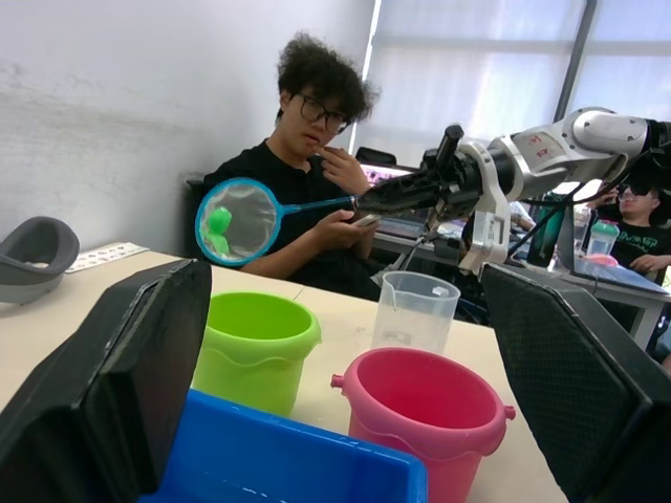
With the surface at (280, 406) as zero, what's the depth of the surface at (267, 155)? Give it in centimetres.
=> 57.4
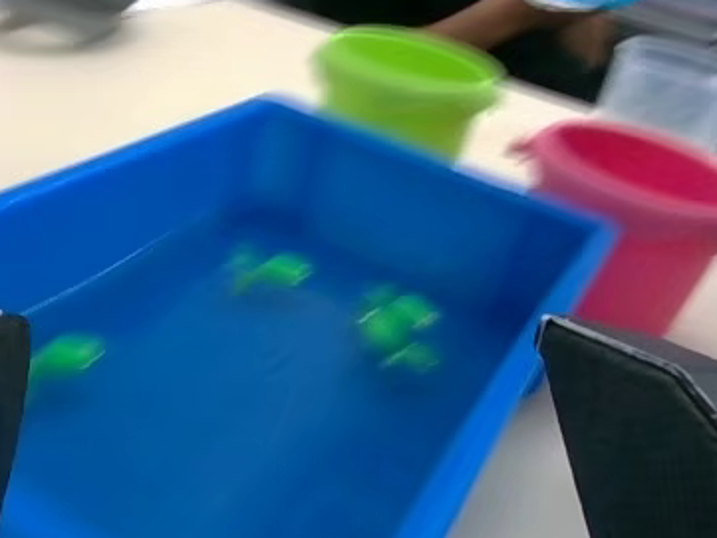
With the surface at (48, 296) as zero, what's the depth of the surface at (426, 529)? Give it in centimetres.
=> -12.8
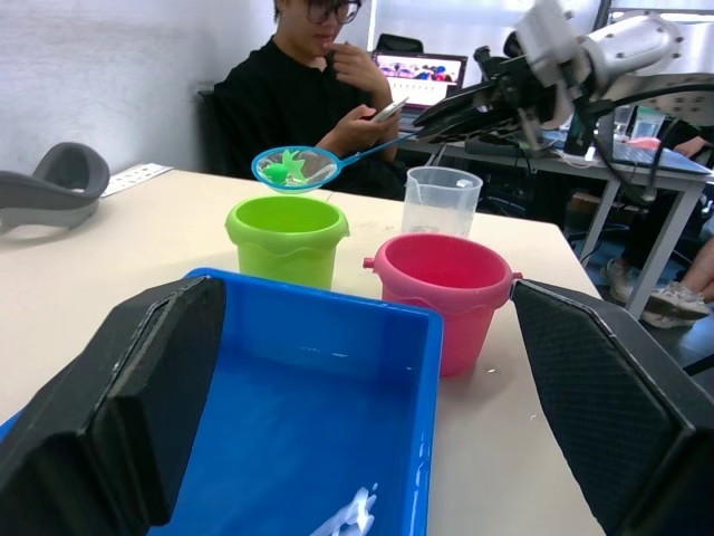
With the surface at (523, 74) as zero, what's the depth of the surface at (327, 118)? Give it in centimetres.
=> 68.0
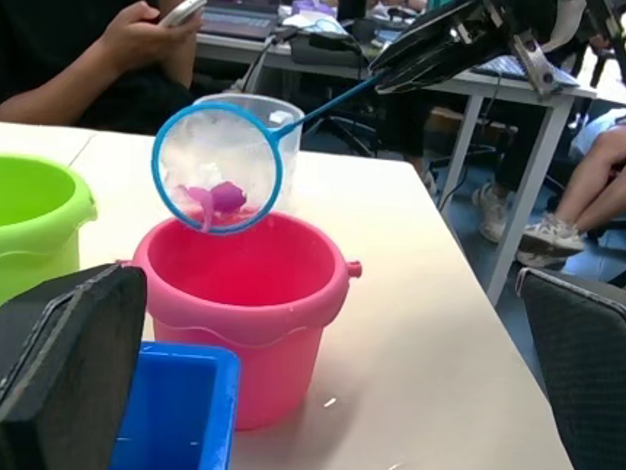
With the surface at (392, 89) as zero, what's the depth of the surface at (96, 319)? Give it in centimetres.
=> -26.5
